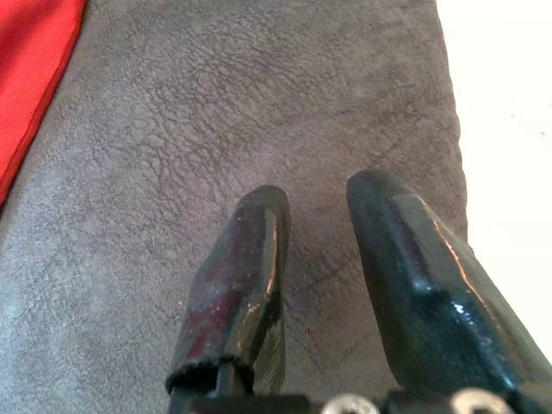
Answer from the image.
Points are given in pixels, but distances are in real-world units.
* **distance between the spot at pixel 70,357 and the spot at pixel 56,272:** 0.032 metres
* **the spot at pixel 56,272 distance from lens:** 0.134 metres
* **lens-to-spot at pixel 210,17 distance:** 0.141 metres
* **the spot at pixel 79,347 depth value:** 0.130 metres
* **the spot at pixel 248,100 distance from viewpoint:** 0.136 metres
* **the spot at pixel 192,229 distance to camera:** 0.131 metres
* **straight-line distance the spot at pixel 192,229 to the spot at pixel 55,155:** 0.065 metres
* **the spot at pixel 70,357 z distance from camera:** 0.130 metres
